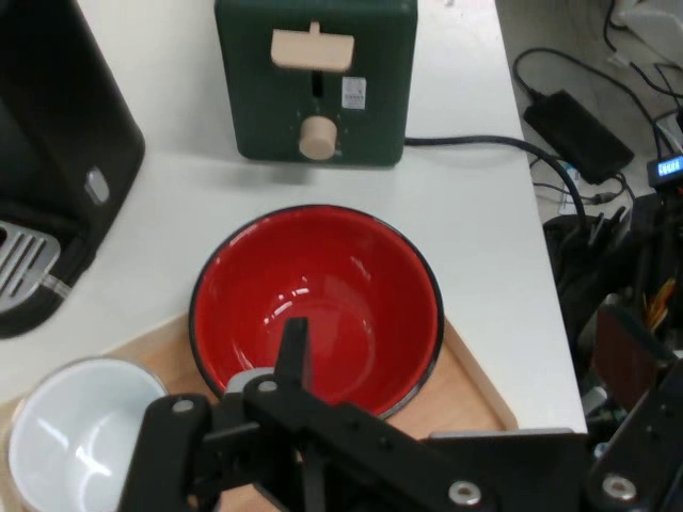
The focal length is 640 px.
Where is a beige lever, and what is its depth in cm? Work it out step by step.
Position in the image: (312, 50)
Edge pixels: (271, 43), (352, 49)
Span in pixels = √((352 - 271)² + (49 - 43)²) = 81 px
Real span ≈ 4.9 cm
Distance from the camera = focal length · real span / span in pixels = 640 · 4.9 / 81 = 38.7 cm
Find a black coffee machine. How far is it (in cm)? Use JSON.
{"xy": [72, 144], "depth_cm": 42.5}
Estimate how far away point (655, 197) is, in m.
0.84
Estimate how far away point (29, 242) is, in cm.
46.1
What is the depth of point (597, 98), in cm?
137.1
